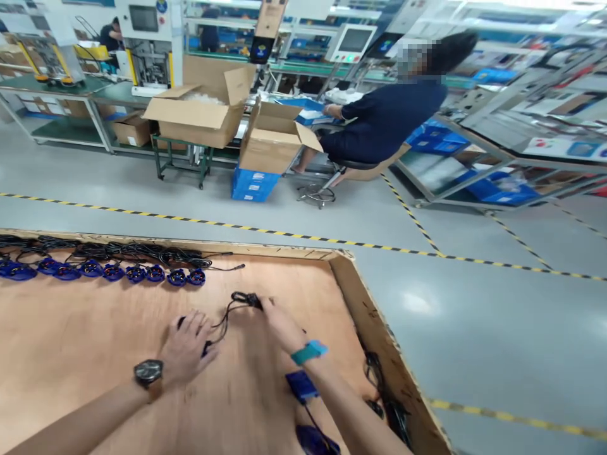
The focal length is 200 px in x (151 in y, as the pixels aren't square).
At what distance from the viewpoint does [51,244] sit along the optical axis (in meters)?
0.321

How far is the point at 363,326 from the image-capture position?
64.5 centimetres

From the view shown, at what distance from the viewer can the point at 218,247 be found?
0.544 m

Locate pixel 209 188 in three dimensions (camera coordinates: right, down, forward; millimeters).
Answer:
(-867, -538, 1868)

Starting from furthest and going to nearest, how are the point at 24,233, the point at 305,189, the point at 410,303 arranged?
the point at 305,189 > the point at 410,303 > the point at 24,233

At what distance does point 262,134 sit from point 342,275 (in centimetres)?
137.2

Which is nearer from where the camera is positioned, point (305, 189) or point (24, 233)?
point (24, 233)

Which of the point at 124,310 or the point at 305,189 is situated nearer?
the point at 124,310

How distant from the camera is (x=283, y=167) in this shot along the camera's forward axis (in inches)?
68.15

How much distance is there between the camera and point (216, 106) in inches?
52.60

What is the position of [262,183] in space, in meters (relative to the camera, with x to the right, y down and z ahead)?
(-0.331, -0.521, 1.839)

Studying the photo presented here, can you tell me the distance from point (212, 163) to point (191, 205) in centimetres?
67.9

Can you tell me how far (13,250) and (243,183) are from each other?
1.634 meters

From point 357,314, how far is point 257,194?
1622mm

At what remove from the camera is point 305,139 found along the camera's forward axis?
5.271ft

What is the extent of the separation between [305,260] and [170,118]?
1.405 m

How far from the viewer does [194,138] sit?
4.132 ft

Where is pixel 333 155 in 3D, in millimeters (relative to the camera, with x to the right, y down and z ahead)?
(214, -778, 1935)

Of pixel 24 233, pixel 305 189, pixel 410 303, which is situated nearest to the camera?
pixel 24 233

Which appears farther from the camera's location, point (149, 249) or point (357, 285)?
point (357, 285)

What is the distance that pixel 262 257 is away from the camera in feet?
2.125

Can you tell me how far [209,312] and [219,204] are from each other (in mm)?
1580

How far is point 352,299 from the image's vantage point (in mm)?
691
